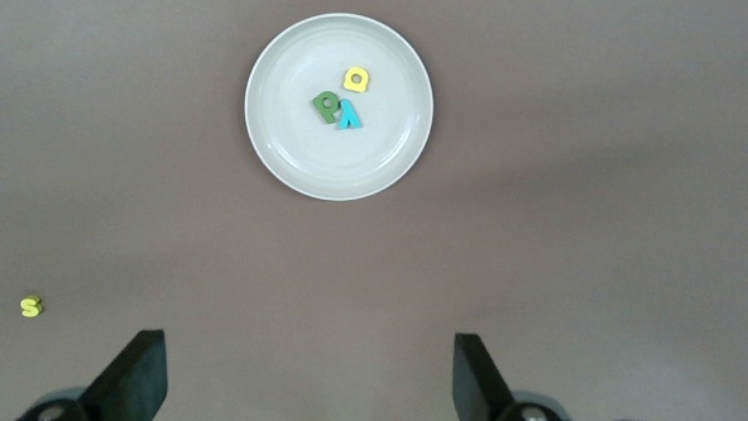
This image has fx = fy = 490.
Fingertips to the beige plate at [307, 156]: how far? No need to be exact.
approximately 0.39 m
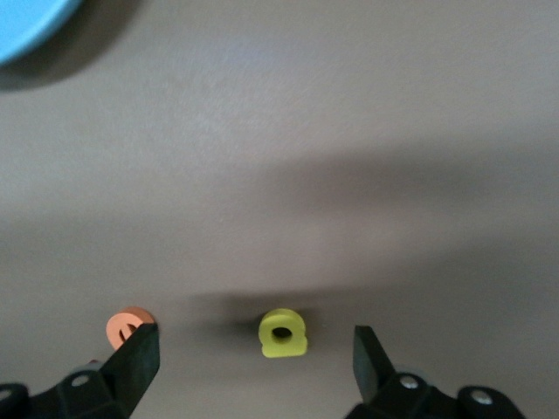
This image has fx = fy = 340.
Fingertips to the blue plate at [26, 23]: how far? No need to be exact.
approximately 0.18 m
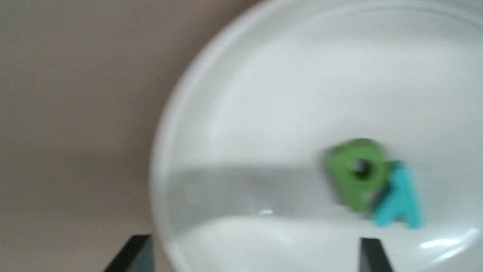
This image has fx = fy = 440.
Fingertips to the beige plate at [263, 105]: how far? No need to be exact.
approximately 0.06 m
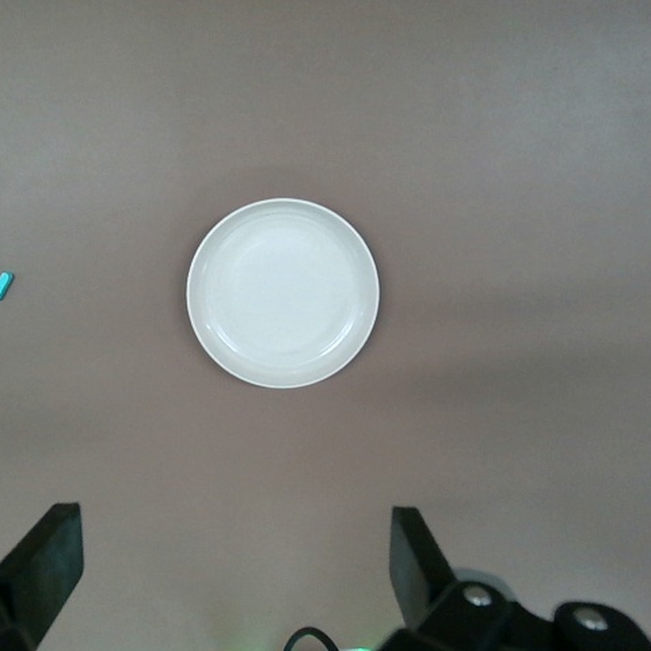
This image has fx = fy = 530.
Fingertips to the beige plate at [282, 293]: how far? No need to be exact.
approximately 0.41 m
